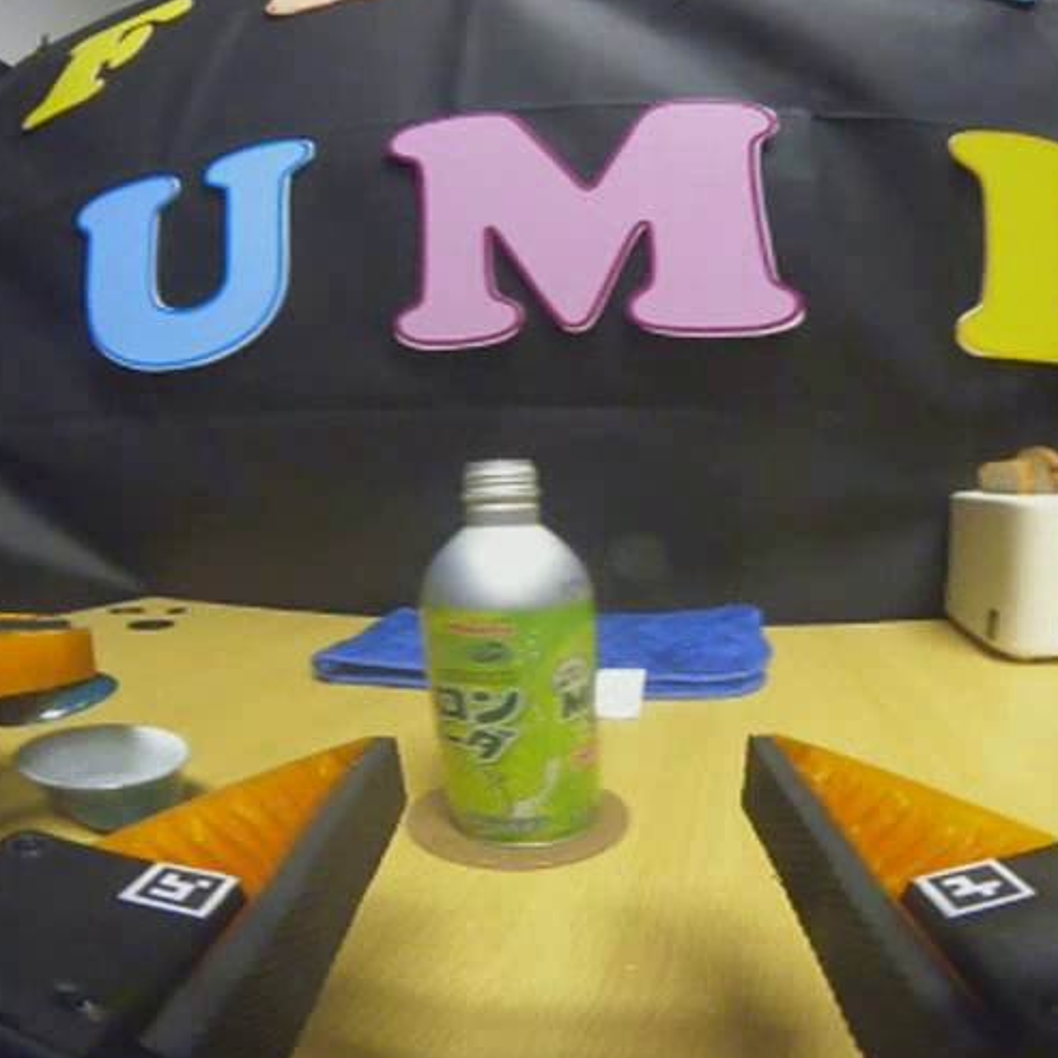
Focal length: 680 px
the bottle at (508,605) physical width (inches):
2.4
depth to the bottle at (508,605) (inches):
8.8
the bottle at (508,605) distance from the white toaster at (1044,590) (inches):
15.4
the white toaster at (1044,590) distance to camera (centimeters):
39.3
